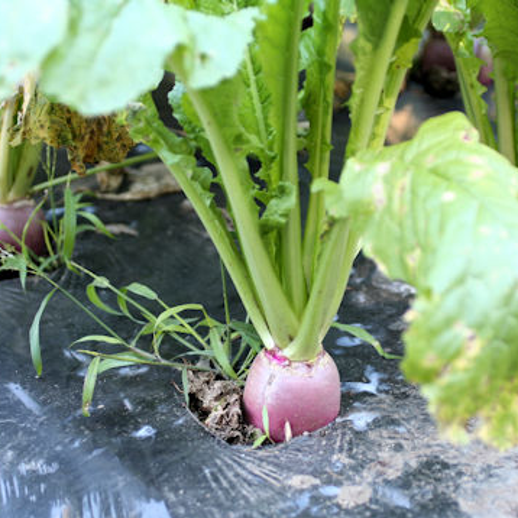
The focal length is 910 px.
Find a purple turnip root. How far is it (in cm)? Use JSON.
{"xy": [291, 394], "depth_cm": 63.7}
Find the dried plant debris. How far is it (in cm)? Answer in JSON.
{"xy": [71, 132], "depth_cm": 78.5}
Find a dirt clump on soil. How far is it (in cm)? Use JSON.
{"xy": [219, 407], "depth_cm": 66.6}
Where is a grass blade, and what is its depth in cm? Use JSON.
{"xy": [35, 334], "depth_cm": 68.0}
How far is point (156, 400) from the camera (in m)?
0.676
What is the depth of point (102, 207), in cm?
97.3
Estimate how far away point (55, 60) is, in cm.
48.1
